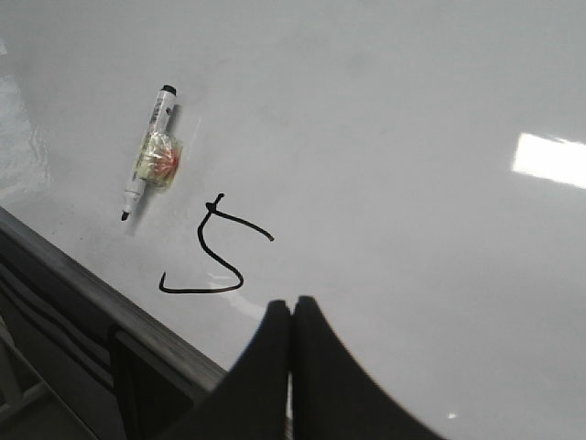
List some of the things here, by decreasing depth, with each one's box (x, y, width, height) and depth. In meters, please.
white marker pen: [122, 85, 54, 136], 0.409 m
small clear plastic packet: [136, 132, 46, 57], 0.401 m
black string: [158, 193, 116, 101], 0.378 m

